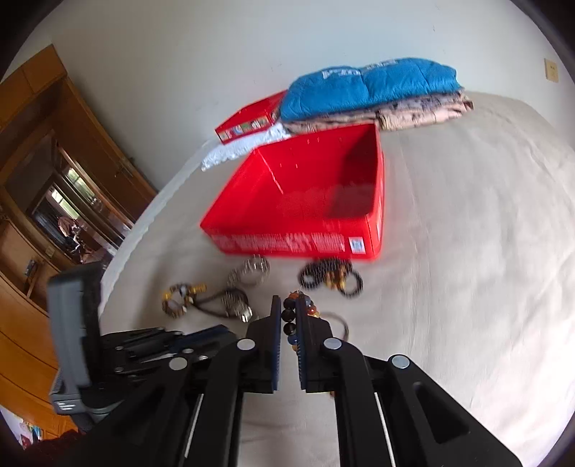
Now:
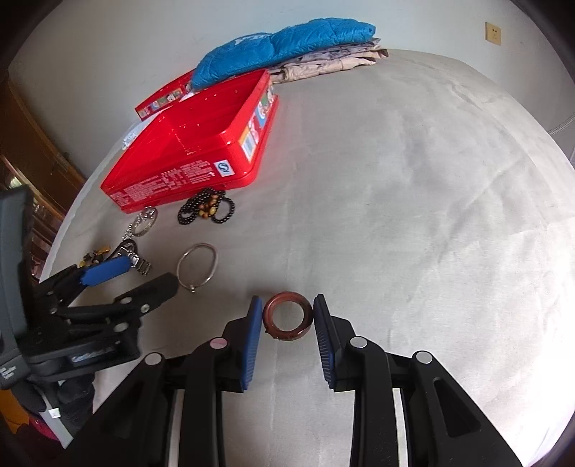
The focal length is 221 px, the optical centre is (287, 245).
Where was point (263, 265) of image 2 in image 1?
[392, 344]
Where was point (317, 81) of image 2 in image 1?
[414, 135]
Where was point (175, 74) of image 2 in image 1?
[254, 96]
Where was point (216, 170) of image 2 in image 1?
[349, 245]
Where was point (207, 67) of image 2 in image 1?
[297, 100]
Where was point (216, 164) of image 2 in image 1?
[350, 240]
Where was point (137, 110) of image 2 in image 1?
[218, 131]
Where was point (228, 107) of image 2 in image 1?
[330, 154]
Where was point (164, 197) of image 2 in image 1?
[278, 252]
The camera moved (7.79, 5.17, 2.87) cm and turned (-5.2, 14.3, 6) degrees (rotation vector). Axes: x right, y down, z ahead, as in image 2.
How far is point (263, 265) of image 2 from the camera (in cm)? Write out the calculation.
Match in image 1: (392, 344)
Lens distortion: too large to triangulate
Depth ≈ 17.3 cm
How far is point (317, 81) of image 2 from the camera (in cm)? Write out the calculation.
Match in image 1: (414, 135)
Lens distortion: too large to triangulate
Depth ≈ 34.9 cm
